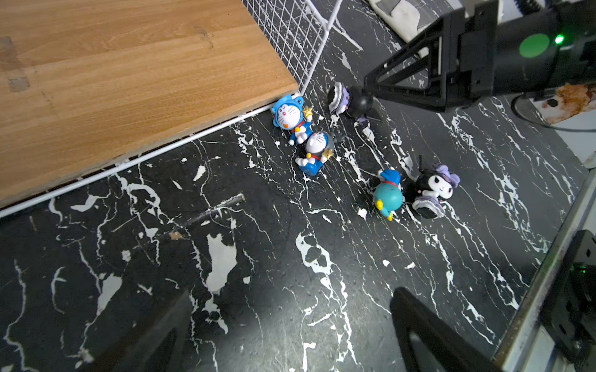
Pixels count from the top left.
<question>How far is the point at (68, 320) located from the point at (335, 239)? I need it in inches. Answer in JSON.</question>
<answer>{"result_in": 7.9}</answer>
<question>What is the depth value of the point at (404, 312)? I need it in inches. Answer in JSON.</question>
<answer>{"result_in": 3.5}</answer>
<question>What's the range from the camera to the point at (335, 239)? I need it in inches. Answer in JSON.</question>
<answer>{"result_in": 8.0}</answer>
